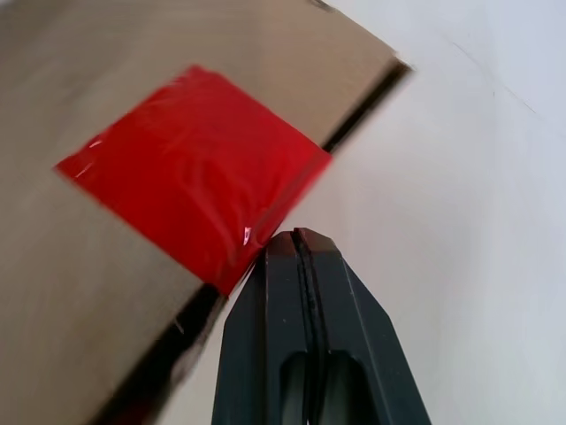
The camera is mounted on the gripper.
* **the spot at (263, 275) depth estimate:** 0.07m
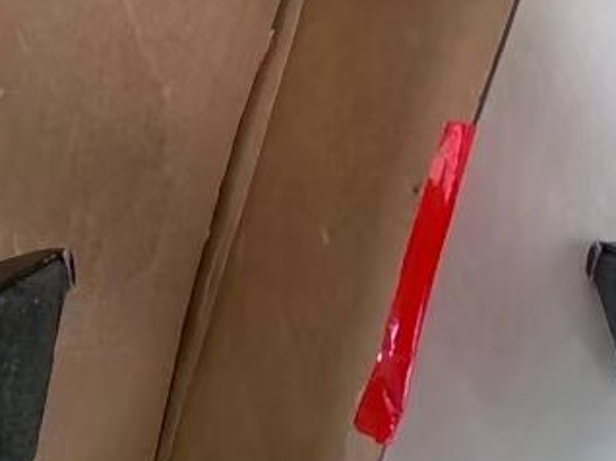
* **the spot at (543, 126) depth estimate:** 0.11m
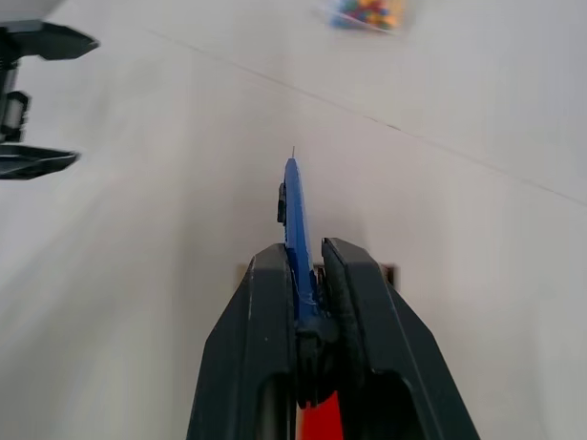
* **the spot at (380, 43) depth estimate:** 0.38m
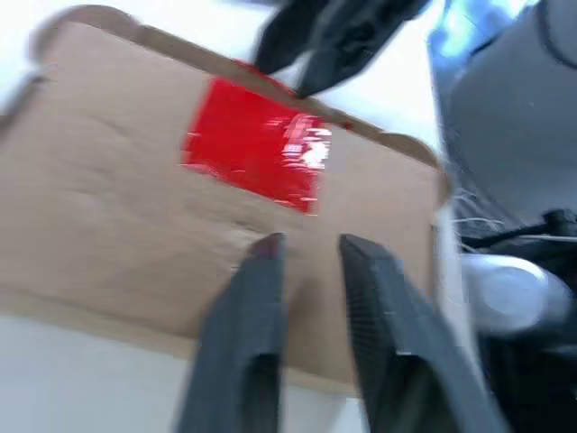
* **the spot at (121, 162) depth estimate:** 0.10m
